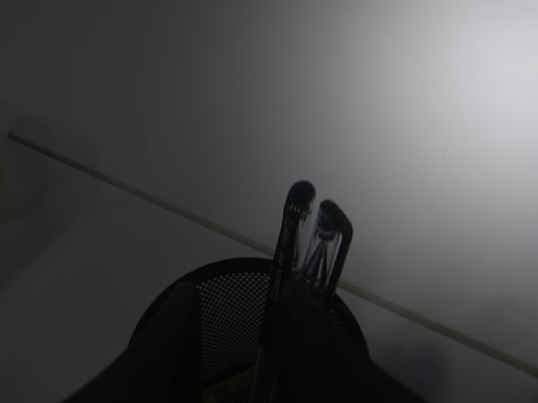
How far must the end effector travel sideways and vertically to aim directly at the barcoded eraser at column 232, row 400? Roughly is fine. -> Left by 0cm and down by 9cm
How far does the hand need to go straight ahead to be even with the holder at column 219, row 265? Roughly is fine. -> Approximately 5cm
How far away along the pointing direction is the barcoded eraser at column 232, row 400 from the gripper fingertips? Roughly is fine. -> Approximately 5cm
